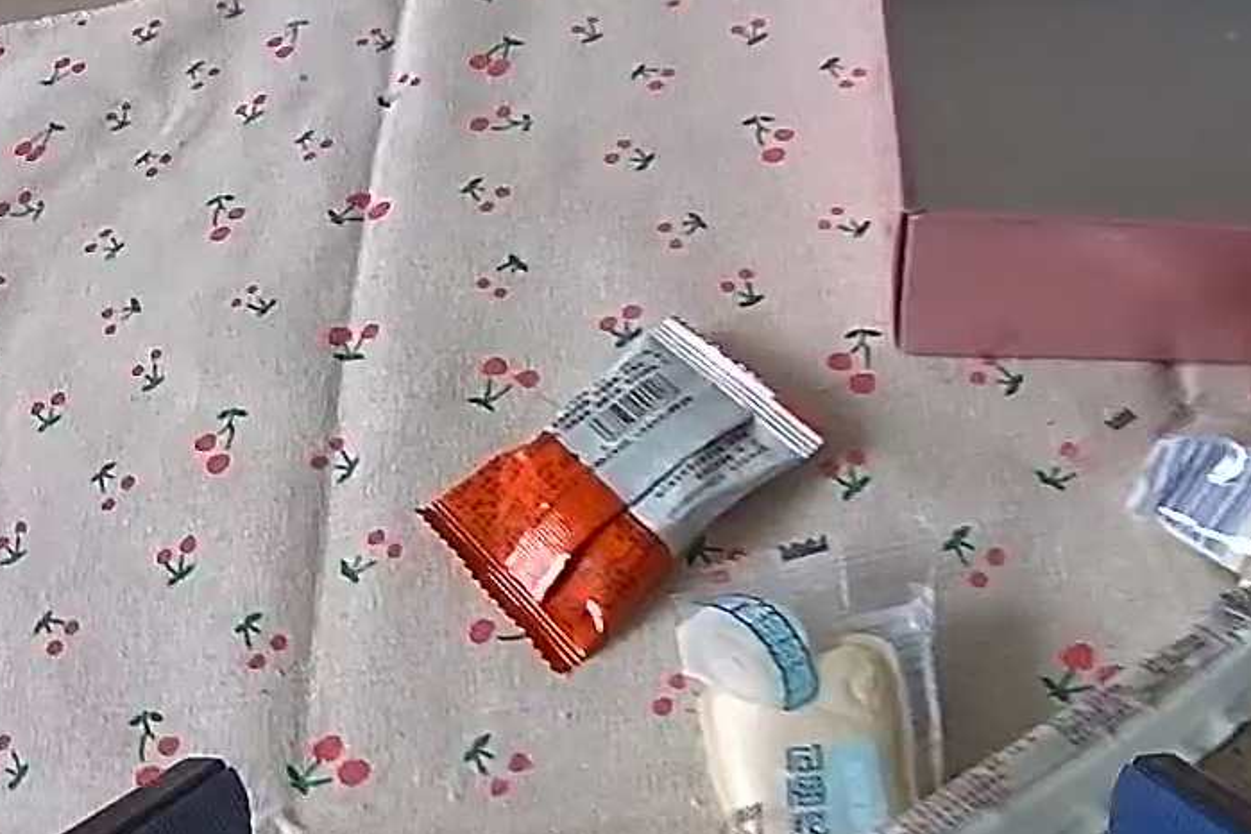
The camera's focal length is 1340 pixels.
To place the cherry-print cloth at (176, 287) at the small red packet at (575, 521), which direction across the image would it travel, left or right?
Right.
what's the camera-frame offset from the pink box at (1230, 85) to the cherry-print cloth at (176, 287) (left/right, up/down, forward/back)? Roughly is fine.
0.29 metres to the left / 0.06 metres down / 0.01 metres back.
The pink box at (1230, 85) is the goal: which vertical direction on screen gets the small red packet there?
Up.
